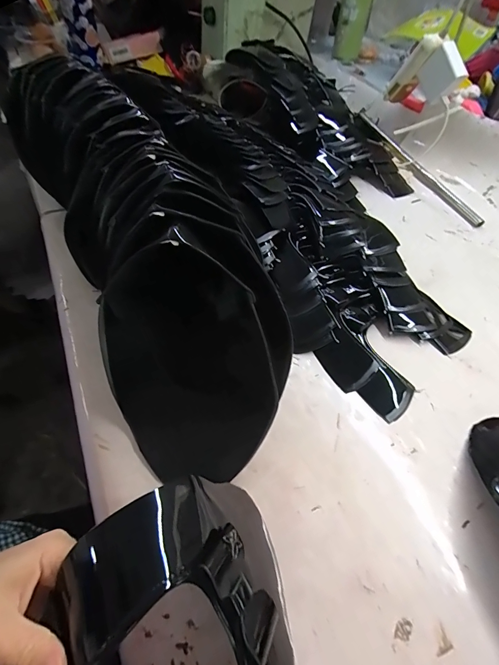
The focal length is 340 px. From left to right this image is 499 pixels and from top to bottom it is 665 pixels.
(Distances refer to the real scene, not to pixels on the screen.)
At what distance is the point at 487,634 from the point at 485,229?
541 mm

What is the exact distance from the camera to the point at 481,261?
1.719 ft

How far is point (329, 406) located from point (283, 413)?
1.98 inches

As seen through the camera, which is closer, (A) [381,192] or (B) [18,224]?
(A) [381,192]

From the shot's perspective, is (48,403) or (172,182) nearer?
(172,182)

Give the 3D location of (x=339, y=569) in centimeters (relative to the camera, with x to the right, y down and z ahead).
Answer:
(7.2, 18.9, 27.9)

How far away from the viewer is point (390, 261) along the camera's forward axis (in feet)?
1.461

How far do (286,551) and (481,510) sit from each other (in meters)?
0.181

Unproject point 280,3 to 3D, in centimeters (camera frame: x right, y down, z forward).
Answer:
(6.9, -72.8, 73.6)

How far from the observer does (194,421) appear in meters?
0.311

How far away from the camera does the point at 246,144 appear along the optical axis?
51.1 centimetres

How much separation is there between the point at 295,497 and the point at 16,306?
1097 millimetres

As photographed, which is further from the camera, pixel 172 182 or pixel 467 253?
pixel 467 253

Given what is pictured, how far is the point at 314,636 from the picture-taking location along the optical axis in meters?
0.257

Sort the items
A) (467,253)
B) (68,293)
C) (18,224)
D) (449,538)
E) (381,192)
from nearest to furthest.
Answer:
(449,538) → (68,293) → (467,253) → (381,192) → (18,224)

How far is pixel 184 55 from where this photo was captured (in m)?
0.728

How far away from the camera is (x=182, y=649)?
245 millimetres

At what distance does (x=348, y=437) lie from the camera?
0.344m

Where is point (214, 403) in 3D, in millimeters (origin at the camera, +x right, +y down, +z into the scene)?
(-32, 65, 316)

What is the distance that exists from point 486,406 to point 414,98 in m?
0.661

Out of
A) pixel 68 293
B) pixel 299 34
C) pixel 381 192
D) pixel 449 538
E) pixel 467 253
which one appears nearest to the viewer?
pixel 449 538

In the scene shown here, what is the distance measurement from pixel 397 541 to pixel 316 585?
77mm

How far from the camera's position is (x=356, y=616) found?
0.264 meters
